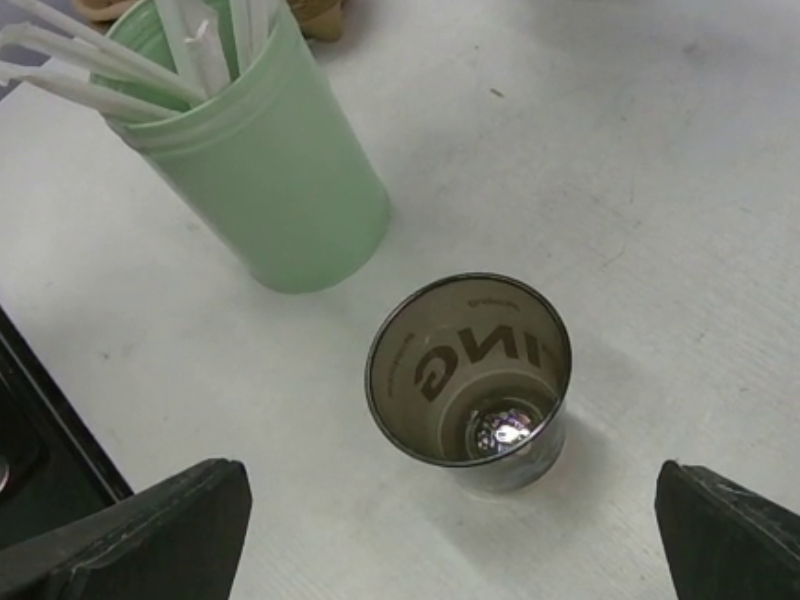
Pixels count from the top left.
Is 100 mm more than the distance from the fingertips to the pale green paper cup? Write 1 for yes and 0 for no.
0
